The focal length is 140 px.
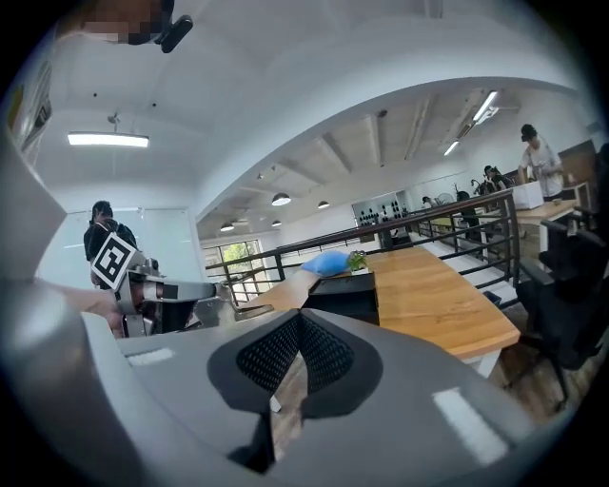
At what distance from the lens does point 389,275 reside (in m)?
0.641

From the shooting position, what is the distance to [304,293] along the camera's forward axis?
2.376ft

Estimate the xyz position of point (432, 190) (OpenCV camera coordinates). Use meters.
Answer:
(4.793, -1.840, 4.189)

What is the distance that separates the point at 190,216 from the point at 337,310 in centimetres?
362.6

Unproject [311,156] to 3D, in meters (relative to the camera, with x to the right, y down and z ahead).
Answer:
(0.223, -2.554, 4.052)

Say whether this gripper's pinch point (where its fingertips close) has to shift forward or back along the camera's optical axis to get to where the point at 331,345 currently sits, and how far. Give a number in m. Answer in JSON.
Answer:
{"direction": "back", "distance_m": 0.036}

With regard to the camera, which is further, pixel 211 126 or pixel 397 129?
pixel 397 129

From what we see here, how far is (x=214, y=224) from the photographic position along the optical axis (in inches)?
214.12

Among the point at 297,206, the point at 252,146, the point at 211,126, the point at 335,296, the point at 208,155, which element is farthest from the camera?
the point at 297,206

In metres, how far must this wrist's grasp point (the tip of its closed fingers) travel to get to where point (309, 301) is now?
0.457

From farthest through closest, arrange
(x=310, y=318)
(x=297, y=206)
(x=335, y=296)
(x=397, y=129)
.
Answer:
(x=297, y=206) > (x=397, y=129) > (x=335, y=296) > (x=310, y=318)

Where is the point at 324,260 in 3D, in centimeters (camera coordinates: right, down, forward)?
(11.4, 11.9, 82.9)

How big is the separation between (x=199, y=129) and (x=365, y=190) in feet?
18.880

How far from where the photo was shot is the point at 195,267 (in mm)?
2684

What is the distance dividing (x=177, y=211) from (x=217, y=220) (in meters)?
3.184

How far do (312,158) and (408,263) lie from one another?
14.472ft

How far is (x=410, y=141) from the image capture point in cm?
350.4

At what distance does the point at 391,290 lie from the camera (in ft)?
1.633

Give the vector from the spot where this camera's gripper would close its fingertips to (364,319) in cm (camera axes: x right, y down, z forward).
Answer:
(16.6, 15.6, 22.8)

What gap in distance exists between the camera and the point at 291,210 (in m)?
6.584

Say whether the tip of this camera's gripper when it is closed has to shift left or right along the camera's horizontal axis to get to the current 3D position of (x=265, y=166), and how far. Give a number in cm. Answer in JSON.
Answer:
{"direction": "left", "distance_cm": 54.7}

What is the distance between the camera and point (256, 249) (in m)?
6.446

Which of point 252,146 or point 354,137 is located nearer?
point 252,146

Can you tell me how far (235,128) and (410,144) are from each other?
16.967 ft

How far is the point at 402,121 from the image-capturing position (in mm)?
2723

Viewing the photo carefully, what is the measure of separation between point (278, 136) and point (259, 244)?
541.7 centimetres

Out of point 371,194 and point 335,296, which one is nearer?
point 335,296
